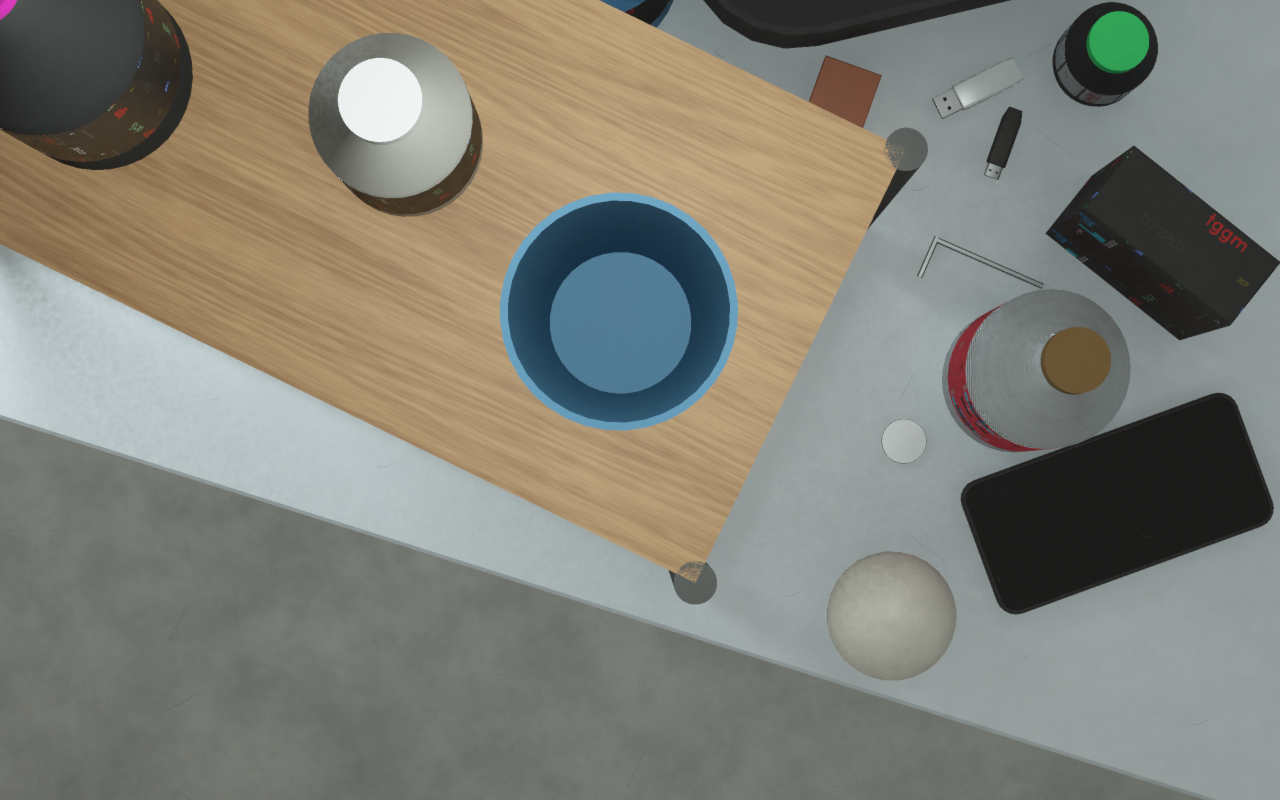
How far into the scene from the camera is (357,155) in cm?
142.2

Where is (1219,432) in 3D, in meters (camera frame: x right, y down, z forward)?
(0.303, 0.017, 2.040)

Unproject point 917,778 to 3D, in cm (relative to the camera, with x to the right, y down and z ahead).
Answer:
(19.7, 26.9, 277.2)

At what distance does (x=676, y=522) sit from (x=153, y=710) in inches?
50.61

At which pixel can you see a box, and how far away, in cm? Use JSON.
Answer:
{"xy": [1162, 246], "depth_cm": 187.0}

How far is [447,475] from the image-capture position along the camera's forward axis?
2.048 meters

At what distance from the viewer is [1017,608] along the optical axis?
2.038 meters

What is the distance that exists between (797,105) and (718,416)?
128 mm

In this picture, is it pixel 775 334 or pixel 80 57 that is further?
pixel 775 334

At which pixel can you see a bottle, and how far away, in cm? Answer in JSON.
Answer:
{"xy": [1105, 54], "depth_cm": 195.6}

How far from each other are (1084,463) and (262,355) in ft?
2.037

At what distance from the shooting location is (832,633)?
6.576 ft

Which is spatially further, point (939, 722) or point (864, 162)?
point (939, 722)

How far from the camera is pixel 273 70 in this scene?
5.106 ft

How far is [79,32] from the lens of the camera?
52.80 inches

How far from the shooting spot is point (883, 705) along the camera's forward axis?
2.773 m

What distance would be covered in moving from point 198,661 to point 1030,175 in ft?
3.085

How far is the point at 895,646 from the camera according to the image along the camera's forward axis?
1982 mm

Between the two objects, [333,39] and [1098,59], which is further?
[1098,59]
